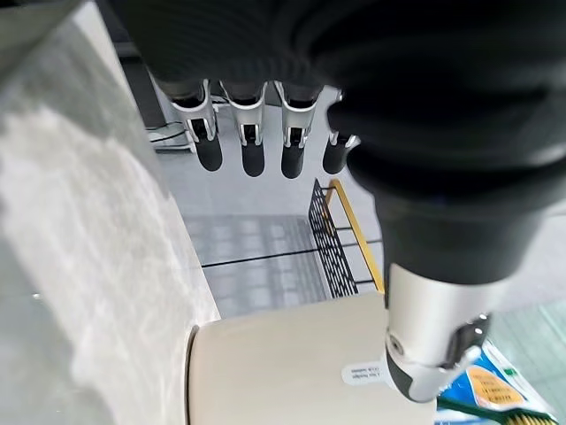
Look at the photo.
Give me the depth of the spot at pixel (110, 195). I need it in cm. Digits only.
8.8
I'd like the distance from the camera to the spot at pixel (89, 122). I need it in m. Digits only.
0.083
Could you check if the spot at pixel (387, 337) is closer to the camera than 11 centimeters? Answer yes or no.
yes
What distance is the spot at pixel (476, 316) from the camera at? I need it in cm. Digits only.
6.5
